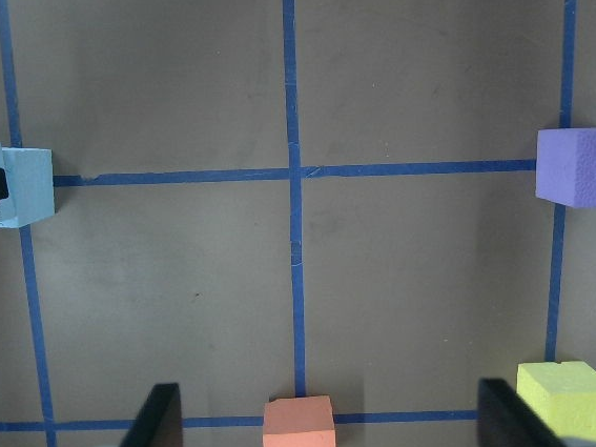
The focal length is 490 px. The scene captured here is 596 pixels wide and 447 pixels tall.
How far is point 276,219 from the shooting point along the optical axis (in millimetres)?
440

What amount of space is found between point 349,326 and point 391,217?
0.110 m

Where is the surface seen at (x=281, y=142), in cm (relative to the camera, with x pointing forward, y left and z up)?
(42.8, 1.5, 7.1)

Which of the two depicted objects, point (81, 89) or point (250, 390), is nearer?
point (81, 89)

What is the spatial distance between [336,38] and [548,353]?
35.0 cm

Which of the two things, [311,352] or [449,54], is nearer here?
[449,54]

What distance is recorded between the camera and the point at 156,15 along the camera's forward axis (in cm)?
40.8

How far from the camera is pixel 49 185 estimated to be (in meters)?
0.425

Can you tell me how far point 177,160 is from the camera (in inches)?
16.93

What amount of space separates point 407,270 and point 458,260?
0.156 feet

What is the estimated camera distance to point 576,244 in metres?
0.448

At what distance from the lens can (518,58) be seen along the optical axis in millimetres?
418

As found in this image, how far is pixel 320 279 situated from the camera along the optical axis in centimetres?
45.1

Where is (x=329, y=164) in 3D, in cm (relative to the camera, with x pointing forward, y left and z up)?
(43.2, -2.8, 5.2)

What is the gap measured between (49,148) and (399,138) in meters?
0.308

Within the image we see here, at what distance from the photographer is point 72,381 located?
1.528 ft

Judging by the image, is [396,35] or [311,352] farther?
[311,352]

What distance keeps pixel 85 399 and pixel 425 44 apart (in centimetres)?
45.1

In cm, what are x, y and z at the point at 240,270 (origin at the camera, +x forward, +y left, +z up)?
(44.9, 5.3, -4.3)

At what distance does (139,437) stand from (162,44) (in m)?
0.368

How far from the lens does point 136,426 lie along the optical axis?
121mm
